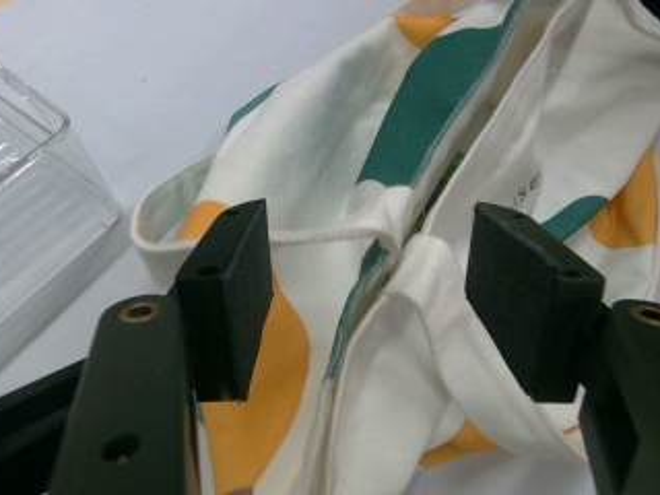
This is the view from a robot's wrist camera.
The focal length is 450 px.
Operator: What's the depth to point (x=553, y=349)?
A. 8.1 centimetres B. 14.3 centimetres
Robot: A
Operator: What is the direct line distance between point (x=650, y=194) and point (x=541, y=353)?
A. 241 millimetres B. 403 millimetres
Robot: A
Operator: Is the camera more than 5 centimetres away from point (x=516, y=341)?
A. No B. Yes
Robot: B
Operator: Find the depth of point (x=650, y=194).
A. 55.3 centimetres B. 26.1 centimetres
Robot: B
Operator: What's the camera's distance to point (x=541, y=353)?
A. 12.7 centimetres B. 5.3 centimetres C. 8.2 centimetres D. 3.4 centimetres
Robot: C
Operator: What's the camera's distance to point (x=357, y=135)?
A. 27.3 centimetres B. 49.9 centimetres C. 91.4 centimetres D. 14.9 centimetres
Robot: A
